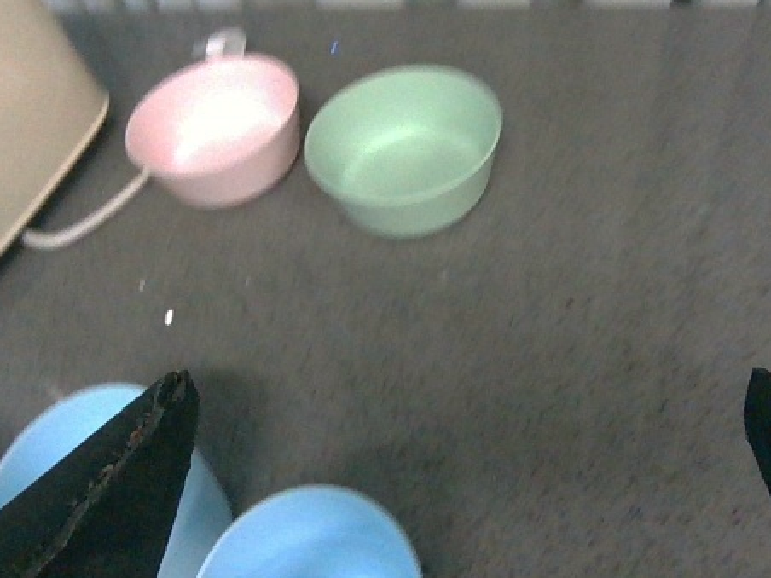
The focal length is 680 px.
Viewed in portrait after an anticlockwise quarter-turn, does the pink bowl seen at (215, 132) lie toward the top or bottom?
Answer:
Bottom
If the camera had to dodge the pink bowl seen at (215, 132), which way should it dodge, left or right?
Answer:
Right
